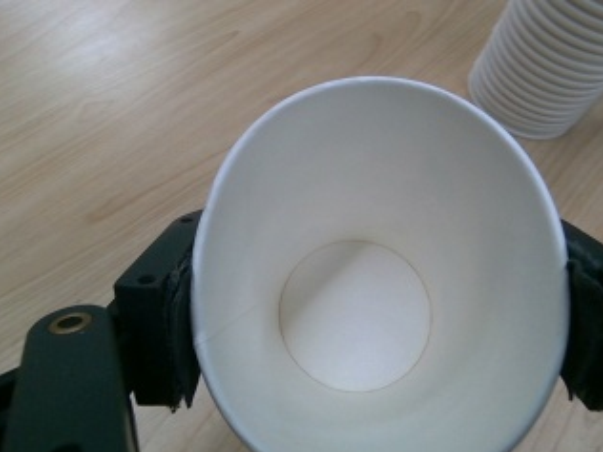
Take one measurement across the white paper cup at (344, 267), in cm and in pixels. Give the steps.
Actual size ≈ 6.8 cm
Edge pixels: (193, 267), (563, 267)
Size in the image = 563 − 193 = 370 px
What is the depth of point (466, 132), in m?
0.085
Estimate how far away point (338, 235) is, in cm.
14.0
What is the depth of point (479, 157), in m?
0.086
